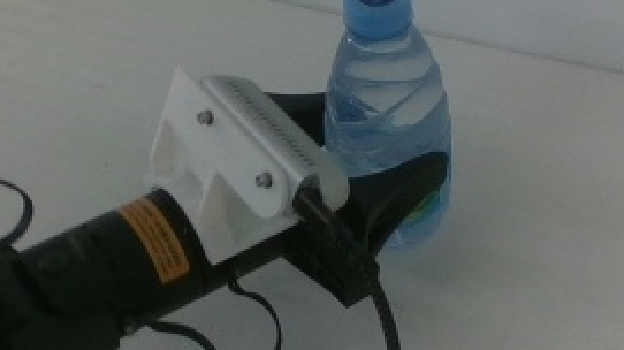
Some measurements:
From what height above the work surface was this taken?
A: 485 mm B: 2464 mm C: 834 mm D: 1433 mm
A
